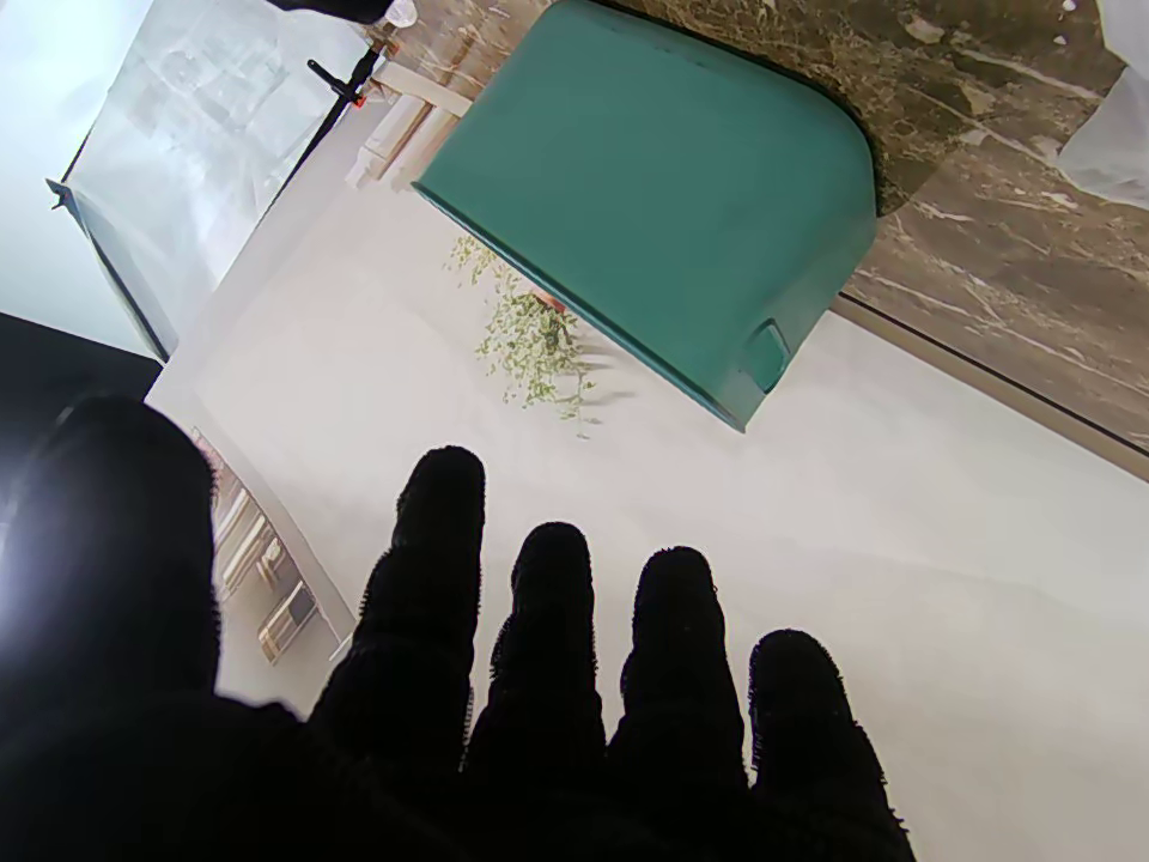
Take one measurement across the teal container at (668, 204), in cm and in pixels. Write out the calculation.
Physical size ≈ 14.7 cm
Edges: (574, 311), (761, 58)
Size in the image = √((761 - 574)² + (311 - 58)²) = 315 px
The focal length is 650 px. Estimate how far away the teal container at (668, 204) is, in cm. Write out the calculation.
Depth = focal length × physical size / size in the image = 650 × 14.7 / 315 = 30.3 cm
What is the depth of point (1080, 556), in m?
0.48
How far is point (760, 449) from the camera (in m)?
0.63
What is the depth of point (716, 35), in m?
0.32
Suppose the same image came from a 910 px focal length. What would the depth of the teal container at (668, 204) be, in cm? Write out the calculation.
Depth = focal length × physical size / size in the image = 910 × 14.7 / 315 = 42.5 cm
